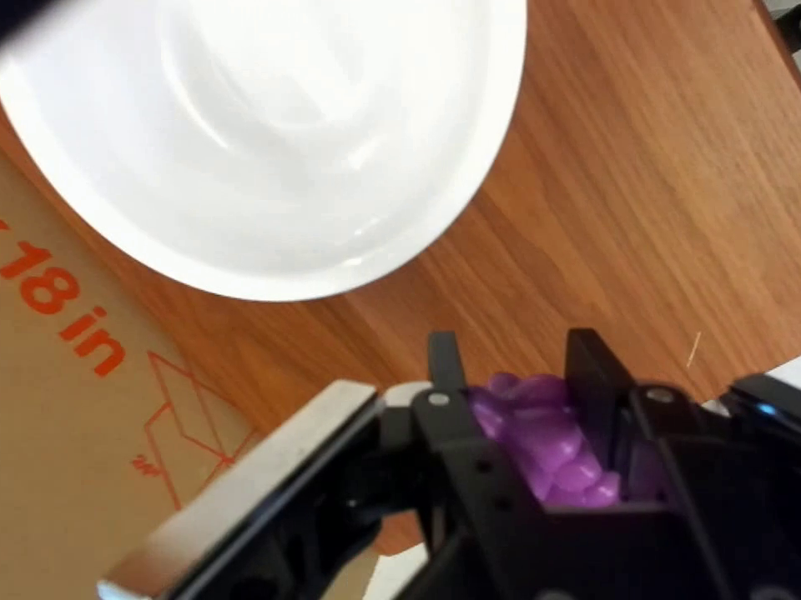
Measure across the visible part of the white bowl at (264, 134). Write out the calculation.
True size ≈ 20.2 cm
Edge pixels: (28, 150), (497, 150)
Size in pixels = 497 - 28 = 469 px
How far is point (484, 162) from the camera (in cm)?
24.7
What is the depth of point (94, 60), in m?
0.281
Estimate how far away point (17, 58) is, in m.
0.260
